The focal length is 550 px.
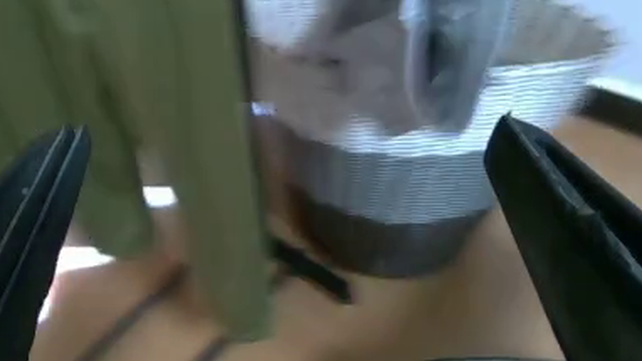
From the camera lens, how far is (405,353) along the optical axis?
95.5 centimetres

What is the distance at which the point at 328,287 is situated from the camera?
1.014 metres

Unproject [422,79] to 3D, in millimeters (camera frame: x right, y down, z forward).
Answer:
(106, -108, 598)

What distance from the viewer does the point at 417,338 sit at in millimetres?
976

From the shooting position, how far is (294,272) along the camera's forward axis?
103.0 cm

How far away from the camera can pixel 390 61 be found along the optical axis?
1.945 ft

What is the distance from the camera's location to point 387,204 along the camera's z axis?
0.838m

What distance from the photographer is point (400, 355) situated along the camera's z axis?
954 millimetres

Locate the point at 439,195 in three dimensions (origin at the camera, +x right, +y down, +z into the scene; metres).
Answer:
(0.171, 0.021, 0.837)

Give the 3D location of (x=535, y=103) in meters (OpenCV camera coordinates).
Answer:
(0.263, -0.097, 0.715)

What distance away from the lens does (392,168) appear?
775 mm

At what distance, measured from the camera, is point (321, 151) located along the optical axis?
0.804m
